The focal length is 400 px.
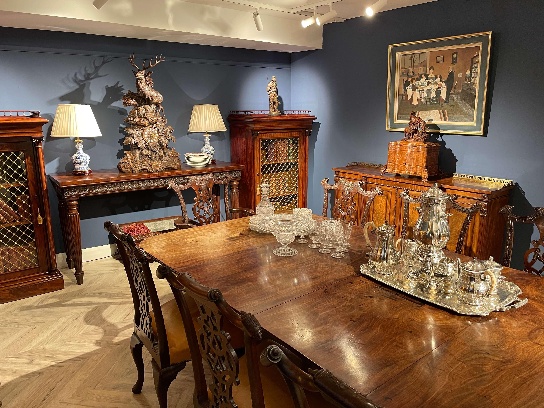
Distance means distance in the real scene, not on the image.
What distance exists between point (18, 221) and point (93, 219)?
83 cm

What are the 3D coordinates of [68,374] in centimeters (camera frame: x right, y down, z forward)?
(-124, 104, 246)

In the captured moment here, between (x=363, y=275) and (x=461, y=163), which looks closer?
(x=363, y=275)

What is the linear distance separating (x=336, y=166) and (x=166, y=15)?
255cm

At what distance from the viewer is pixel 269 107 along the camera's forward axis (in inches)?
196

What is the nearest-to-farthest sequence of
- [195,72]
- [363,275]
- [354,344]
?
[354,344] < [363,275] < [195,72]

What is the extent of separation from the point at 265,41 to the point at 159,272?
367 cm

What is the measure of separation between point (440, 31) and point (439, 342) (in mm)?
3365

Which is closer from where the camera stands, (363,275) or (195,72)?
(363,275)

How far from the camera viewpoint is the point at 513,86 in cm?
337

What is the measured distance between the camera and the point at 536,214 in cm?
214

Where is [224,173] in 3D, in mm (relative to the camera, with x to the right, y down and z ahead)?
(-515, -333, 4336)

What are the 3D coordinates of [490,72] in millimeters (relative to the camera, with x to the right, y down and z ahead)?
(1873, -1129, 3465)

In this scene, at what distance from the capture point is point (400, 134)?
4.26 metres

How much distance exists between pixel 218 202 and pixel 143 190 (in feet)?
2.74

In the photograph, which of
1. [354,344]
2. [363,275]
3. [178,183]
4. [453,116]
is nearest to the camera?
[354,344]

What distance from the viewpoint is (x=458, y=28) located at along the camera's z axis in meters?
3.65

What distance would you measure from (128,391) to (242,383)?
3.61ft

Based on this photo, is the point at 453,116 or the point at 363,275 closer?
the point at 363,275

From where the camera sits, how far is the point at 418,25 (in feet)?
13.0

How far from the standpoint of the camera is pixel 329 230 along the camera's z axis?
2.17 metres

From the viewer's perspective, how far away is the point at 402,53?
408 centimetres

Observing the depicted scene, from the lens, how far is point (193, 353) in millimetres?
1579
